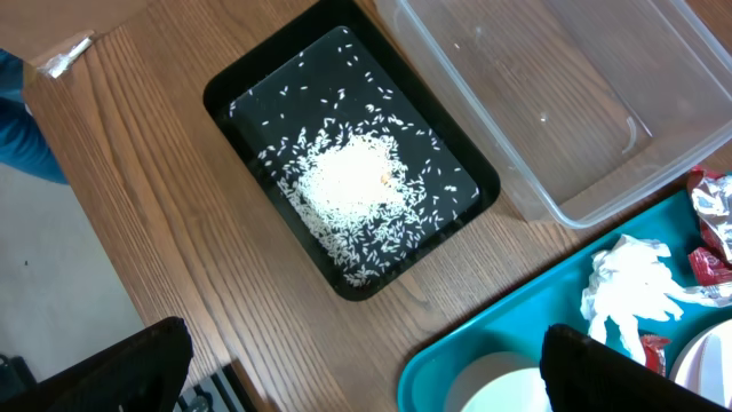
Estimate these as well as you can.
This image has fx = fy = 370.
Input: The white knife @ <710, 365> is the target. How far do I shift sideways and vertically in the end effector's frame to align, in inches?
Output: Right 12.4 in, down 8.1 in.
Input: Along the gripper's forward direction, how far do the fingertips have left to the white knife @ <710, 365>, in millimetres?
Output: 169 mm.
